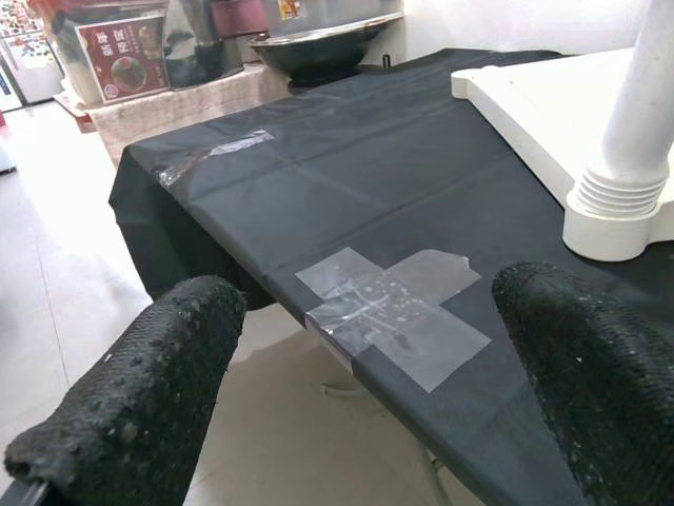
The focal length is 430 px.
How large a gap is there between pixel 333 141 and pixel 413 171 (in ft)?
0.520

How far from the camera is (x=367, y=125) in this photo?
0.630 metres

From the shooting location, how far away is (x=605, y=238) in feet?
0.969

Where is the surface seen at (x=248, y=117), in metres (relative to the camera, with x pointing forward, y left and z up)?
(0.778, 0.174, 0.252)

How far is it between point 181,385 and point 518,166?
456 mm

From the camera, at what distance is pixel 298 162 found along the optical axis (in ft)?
1.784

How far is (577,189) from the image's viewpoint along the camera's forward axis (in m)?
0.309

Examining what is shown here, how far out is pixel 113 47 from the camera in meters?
1.145

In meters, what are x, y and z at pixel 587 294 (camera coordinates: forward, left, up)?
(0.078, -0.045, -0.007)

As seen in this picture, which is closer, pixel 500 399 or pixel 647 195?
pixel 500 399

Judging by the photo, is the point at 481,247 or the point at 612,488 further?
the point at 481,247

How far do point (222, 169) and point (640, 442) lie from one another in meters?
0.554

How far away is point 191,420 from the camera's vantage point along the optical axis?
0.244 ft

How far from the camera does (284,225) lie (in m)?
0.415

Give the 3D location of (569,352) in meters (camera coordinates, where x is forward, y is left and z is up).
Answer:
(0.076, -0.040, -0.017)

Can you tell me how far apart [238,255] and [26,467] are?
0.356m

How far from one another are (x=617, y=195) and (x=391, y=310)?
168 mm

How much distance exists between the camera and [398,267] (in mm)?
337

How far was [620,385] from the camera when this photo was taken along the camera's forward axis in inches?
2.52

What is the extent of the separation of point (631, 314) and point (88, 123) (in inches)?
54.40

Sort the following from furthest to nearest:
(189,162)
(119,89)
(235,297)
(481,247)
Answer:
(119,89), (189,162), (481,247), (235,297)

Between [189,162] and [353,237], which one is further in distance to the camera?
[189,162]

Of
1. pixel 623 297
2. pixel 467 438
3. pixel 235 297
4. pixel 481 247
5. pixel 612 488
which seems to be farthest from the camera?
pixel 481 247
